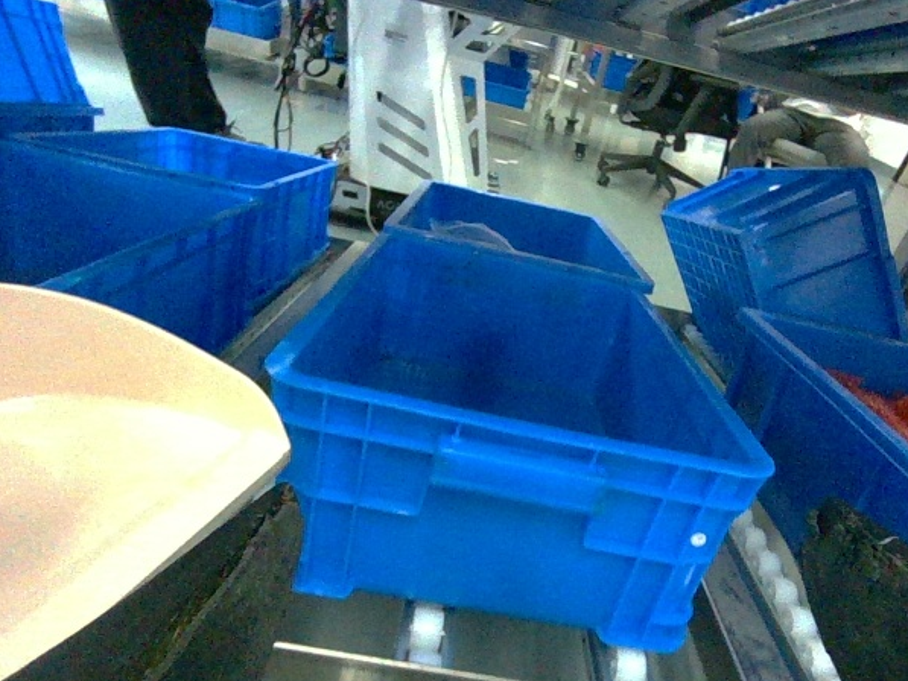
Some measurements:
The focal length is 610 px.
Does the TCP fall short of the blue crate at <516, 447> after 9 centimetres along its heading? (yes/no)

yes

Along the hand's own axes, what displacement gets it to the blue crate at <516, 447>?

0.1 centimetres right, 15.0 centimetres down and 21.7 centimetres forward

